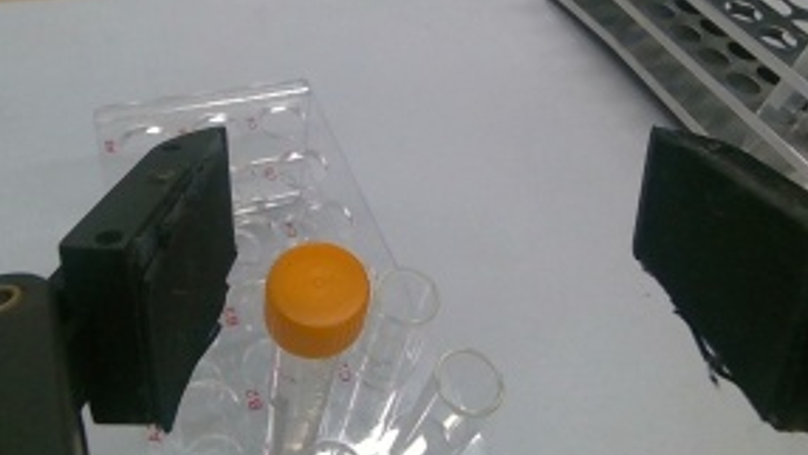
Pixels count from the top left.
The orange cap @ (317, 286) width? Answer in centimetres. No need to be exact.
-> 2 centimeters
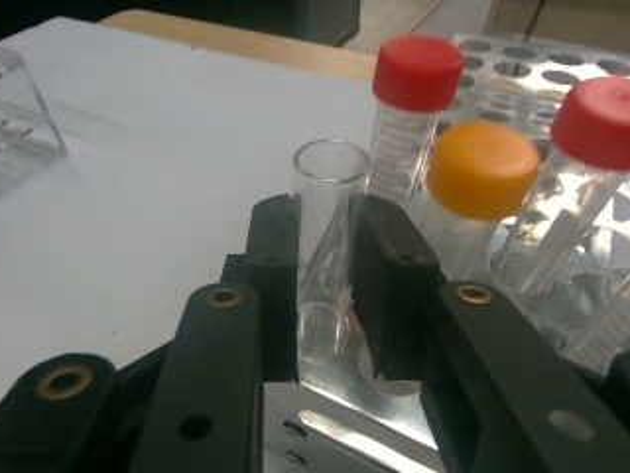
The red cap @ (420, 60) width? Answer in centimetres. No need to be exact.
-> 2 centimeters
